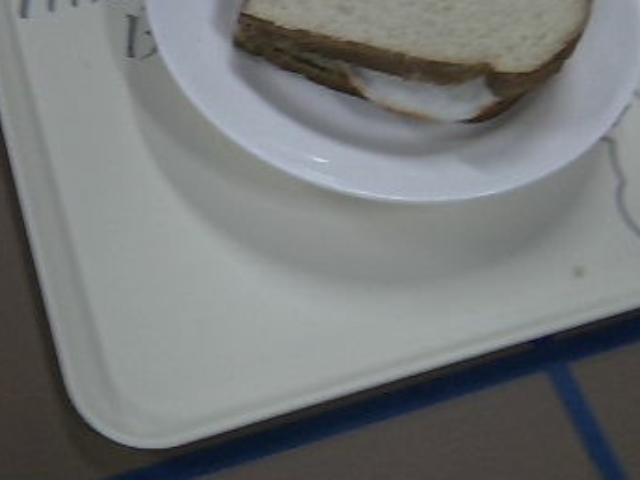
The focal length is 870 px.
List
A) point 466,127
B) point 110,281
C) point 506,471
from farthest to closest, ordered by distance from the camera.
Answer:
1. point 466,127
2. point 110,281
3. point 506,471

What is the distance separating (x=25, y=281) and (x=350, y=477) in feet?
0.51

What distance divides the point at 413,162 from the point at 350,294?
0.217ft

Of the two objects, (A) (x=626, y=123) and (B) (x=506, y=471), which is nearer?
(B) (x=506, y=471)

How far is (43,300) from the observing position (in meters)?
0.35

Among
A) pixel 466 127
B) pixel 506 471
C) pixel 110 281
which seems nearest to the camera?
pixel 506 471

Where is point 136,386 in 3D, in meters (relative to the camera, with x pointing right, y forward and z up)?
(-0.073, 0.339, -0.058)

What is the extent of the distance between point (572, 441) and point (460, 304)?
67mm

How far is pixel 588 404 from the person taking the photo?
0.35 m

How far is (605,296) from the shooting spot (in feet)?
1.19

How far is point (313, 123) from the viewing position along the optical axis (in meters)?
0.39

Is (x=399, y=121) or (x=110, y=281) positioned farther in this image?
(x=399, y=121)

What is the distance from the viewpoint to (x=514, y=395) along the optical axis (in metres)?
0.35

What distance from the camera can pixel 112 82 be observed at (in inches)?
15.67

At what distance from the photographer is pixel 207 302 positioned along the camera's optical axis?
0.35 metres

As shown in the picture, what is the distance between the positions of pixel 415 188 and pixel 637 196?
0.10m

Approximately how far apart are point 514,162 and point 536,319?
0.07m

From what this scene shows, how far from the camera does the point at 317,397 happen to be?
339 mm

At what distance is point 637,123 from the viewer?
39.7 cm

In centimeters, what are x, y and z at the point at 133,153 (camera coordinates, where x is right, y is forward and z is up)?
(-8.4, 38.3, 3.9)

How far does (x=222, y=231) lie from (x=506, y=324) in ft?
0.41

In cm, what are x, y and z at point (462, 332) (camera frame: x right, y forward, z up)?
(5.7, 35.4, -3.7)
